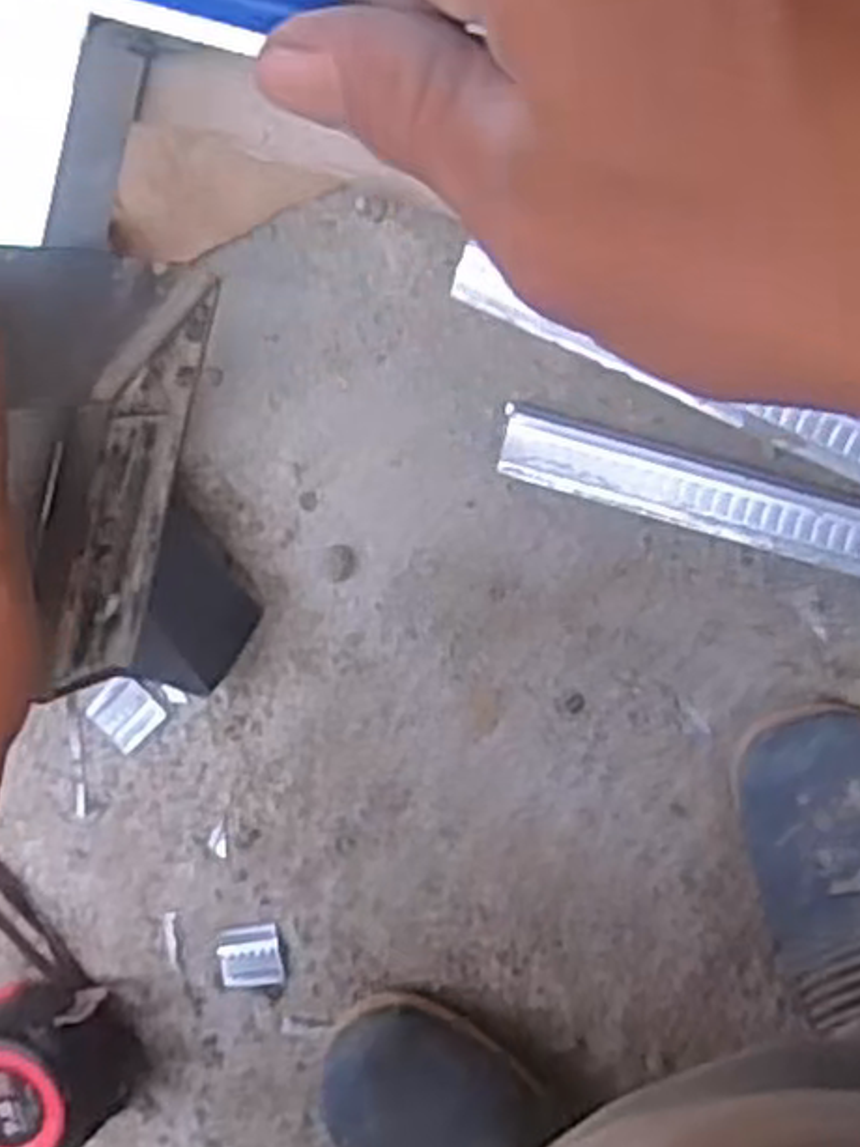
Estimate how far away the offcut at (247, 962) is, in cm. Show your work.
Opposite edges: (215, 957), (286, 957)
Physical size ≈ 3.2 cm
Size in the image = 286 - 215 = 71 px
Focal length ≈ 1250 px
Depth = focal length * physical size / size in the image = 1250 * 3.2 / 71 = 56.3 cm
